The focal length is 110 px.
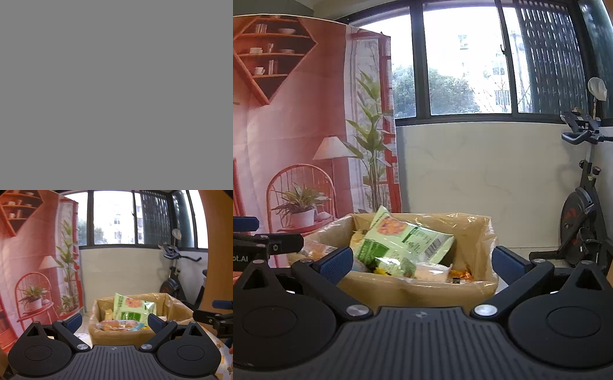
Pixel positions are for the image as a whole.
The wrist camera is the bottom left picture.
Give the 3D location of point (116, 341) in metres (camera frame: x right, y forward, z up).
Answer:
(0.005, 0.214, -0.111)

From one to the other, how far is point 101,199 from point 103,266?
1204mm

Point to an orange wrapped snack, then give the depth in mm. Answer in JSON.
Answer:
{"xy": [116, 323], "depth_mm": 243}

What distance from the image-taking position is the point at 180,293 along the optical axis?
1.192 m

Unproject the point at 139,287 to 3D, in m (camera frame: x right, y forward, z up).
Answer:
(0.407, 1.714, 0.020)

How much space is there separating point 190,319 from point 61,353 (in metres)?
0.295

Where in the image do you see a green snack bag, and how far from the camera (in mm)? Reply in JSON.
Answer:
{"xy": [131, 308], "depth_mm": 328}

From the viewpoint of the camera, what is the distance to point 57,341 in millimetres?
60

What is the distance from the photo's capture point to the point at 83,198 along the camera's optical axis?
1347 millimetres

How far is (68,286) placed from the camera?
1.185 meters

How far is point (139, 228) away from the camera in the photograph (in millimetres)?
1608

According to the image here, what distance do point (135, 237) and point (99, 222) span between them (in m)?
0.644

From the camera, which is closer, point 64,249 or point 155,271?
point 64,249

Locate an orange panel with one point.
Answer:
(218, 248)

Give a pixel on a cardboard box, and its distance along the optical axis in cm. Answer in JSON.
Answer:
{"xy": [116, 336], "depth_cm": 21.1}

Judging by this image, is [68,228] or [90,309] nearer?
[68,228]

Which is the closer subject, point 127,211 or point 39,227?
point 39,227

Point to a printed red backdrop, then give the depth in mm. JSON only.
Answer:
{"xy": [36, 263], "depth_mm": 762}

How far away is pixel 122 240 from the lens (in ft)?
5.353

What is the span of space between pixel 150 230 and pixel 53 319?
1962 millimetres

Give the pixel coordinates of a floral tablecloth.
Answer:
[224,350]

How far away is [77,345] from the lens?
0.061 meters

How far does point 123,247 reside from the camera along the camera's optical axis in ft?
5.263
